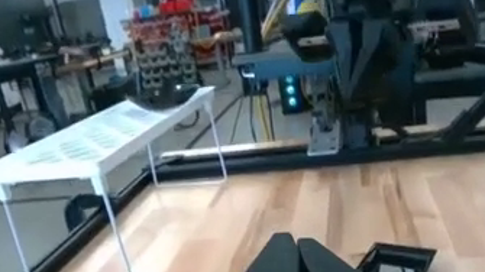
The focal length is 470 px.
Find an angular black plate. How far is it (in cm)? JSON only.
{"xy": [394, 264], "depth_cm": 42.4}
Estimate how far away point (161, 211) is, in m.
0.640
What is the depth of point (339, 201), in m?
0.566
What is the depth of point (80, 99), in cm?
385.6
